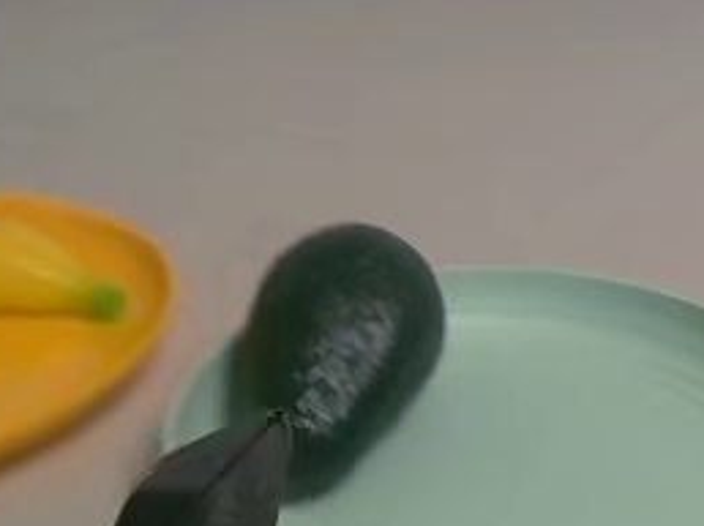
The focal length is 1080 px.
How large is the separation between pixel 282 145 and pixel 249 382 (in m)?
0.271

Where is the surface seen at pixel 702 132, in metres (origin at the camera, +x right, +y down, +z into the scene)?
(0.189, -0.071, 0.571)

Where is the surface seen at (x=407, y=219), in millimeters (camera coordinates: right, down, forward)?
(25, -18, 471)

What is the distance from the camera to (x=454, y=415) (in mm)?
322

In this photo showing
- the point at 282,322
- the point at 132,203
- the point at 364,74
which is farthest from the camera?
the point at 364,74

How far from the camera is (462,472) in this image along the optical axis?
0.977 feet

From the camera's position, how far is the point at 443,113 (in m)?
0.594

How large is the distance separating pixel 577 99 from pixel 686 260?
208 mm

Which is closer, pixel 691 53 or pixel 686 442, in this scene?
pixel 686 442

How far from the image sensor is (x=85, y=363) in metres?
0.359

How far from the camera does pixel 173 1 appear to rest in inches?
31.69

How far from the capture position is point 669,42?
73.1 cm

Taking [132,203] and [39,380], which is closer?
[39,380]

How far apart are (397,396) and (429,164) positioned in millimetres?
256

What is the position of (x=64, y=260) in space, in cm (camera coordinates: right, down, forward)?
(-9.6, 0.0, 38.7)

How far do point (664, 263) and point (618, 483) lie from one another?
161 mm

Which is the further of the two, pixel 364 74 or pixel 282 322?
pixel 364 74

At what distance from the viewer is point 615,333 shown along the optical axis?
35.4 centimetres

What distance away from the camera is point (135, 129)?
0.570 m

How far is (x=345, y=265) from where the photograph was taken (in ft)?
0.976

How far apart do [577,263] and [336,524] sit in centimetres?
19.1

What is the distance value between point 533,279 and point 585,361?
0.125 feet

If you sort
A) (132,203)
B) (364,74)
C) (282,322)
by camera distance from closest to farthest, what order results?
1. (282,322)
2. (132,203)
3. (364,74)
